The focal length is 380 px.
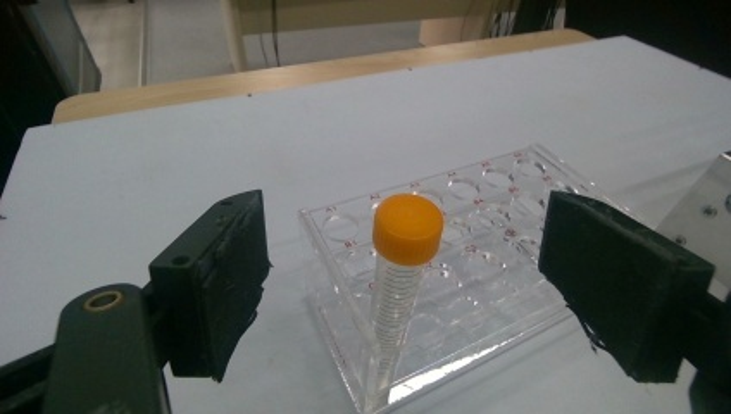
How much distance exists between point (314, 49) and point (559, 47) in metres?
1.867

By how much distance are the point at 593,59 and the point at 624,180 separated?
0.929 feet

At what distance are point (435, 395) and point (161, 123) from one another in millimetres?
335

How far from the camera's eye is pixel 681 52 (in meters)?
1.044

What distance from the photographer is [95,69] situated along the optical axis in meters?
1.650

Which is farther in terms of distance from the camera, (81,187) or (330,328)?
(81,187)

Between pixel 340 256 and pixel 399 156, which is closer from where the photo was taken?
pixel 340 256

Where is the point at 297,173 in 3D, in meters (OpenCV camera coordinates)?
(-0.057, -0.028, 0.313)

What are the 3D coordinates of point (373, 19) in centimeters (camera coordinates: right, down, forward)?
(3.4, -79.3, 157.8)

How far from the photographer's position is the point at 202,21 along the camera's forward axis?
2.571 meters

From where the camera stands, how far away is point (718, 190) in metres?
0.239

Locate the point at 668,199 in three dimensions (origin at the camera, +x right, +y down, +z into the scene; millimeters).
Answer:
(255, -7, 312)

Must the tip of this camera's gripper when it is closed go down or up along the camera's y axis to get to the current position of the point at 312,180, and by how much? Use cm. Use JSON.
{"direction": "up", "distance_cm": 2.4}

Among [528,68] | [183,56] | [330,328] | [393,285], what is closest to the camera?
[393,285]

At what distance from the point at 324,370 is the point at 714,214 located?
0.876 feet

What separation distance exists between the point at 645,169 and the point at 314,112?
12.52 inches

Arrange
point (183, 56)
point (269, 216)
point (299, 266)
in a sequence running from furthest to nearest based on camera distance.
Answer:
point (183, 56) → point (269, 216) → point (299, 266)

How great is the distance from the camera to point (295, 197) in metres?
0.293

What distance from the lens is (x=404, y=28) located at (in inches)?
98.79

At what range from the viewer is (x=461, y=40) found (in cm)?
177.1

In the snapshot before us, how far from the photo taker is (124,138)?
33.6 cm

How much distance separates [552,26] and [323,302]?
1.642m

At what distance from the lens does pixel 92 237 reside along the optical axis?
0.834 ft

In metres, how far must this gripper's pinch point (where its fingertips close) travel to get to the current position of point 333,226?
0.070

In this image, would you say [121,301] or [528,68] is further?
[528,68]

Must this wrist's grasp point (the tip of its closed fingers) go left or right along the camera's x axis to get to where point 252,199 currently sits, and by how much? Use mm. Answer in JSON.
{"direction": "left", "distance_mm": 38}

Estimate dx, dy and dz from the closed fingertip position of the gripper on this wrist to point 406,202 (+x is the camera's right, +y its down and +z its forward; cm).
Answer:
(0.3, -0.3, 0.3)
